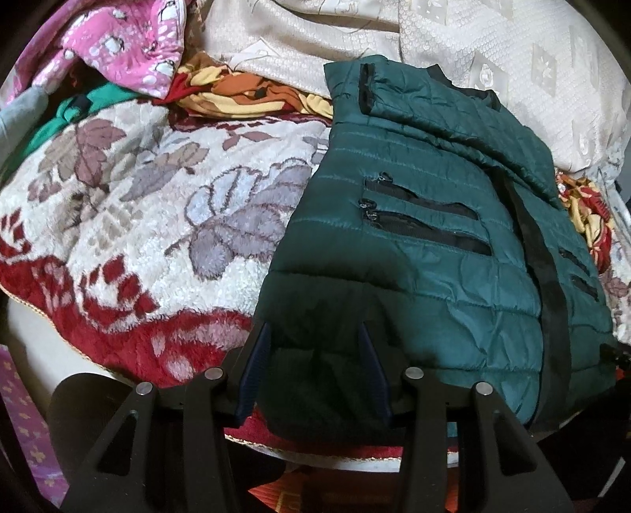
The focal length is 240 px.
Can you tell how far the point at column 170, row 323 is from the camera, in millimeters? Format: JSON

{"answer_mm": 154}

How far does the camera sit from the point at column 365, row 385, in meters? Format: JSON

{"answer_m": 0.115}

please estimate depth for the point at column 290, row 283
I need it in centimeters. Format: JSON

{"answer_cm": 14.3}

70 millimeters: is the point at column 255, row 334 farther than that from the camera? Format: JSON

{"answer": true}

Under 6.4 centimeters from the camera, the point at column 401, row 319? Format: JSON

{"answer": false}

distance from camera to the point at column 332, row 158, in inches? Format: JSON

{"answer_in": 8.3}

